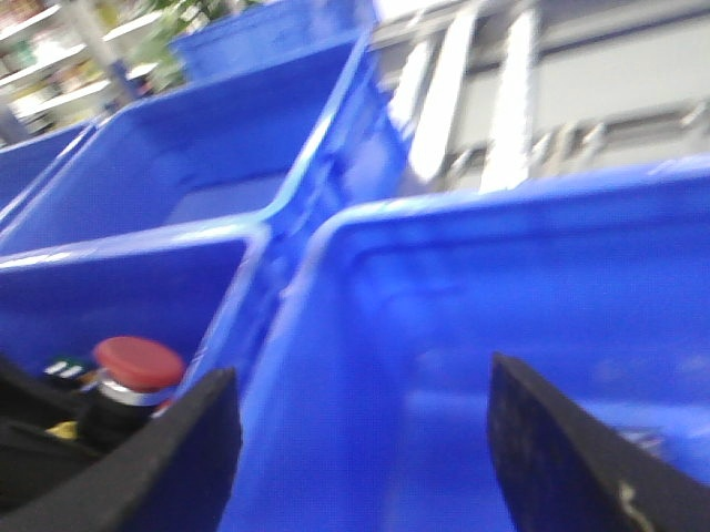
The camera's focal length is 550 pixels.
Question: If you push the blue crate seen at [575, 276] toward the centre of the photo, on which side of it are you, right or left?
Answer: right

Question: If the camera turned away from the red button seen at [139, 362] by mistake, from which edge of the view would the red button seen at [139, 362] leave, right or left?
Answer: left

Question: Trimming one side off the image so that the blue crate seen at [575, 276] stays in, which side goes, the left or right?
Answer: left

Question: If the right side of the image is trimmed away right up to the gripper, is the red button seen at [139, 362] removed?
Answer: no

